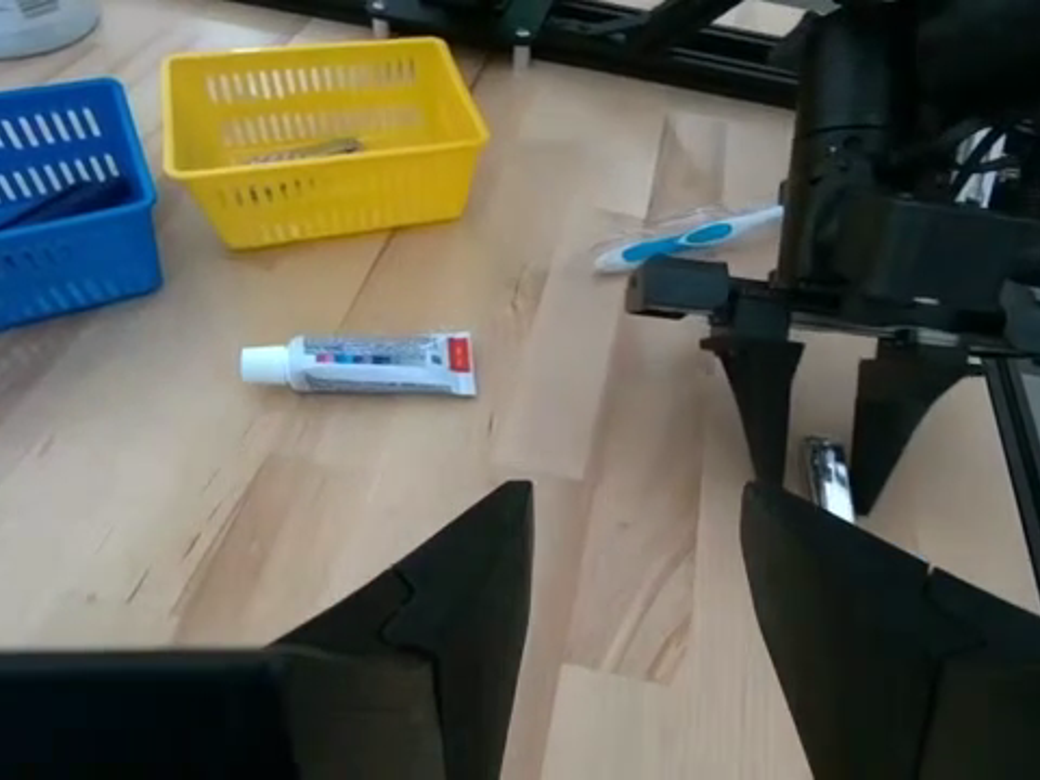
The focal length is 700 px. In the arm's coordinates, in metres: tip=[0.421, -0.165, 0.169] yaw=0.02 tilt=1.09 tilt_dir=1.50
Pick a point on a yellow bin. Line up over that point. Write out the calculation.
Yellow bin: at (323, 137)
Spot straight below the gripper: below the picture
Offset right in the picture ≈ -0.145 m
Offset up in the picture ≈ 0.346 m
Picture right, in the arm's axes = (cos(yaw), sin(yaw)) = (cos(0.02), sin(0.02)) = (1.000, 0.020)
Picture up, in the arm's axes = (-sin(yaw), cos(yaw)) = (-0.020, 1.000)
Move = offset right × picture right + offset up × picture up = -0.145 × (1.000, 0.020) + 0.346 × (-0.020, 1.000) = (-0.152, 0.343) m
Goal = tip + move = (0.421, -0.165) + (-0.152, 0.343) = (0.269, 0.178) m
Length of the move = √((-0.152)² + 0.343²) = 0.375 m
Already lined up (within 0.02 m)? 0.375 ≥ 0.02, so no
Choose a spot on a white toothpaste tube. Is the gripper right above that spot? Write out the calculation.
White toothpaste tube: at (323, 365)
Spot straight below the gripper: below the picture
Offset right in the picture ≈ -0.100 m
Offset up in the picture ≈ 0.156 m
Picture right, in the arm's axes = (cos(yaw), sin(yaw)) = (cos(0.02), sin(0.02)) = (1.000, 0.020)
Picture up, in the arm's axes = (-sin(yaw), cos(yaw)) = (-0.020, 1.000)
Move = offset right × picture right + offset up × picture up = -0.100 × (1.000, 0.020) + 0.156 × (-0.020, 1.000) = (-0.103, 0.154) m
Goal = tip + move = (0.421, -0.165) + (-0.103, 0.154) = (0.318, -0.011) m
Length of the move = √((-0.103)² + 0.154²) = 0.185 m
Lined up (within 0.02 m)? 0.185 ≥ 0.02, so no
